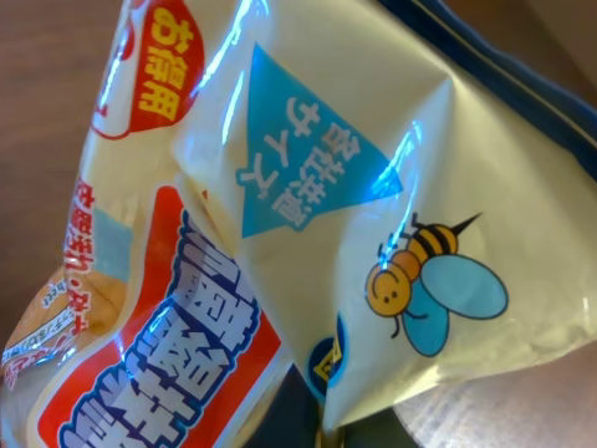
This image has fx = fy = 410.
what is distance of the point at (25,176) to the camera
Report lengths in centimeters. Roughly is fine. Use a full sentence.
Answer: Along the camera's viewing axis, the point at (25,176) is 22 cm out.
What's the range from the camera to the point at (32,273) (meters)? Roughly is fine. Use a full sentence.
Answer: From the viewpoint of this photo, the point at (32,273) is 0.20 m away.
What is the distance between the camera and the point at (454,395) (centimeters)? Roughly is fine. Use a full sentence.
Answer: The estimated depth of the point at (454,395) from the camera is 25 cm.
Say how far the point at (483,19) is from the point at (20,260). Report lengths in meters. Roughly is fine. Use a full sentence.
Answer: The distance from the point at (483,19) to the point at (20,260) is 0.51 m.
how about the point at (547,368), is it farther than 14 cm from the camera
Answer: Yes.
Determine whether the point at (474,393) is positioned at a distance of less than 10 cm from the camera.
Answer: No.
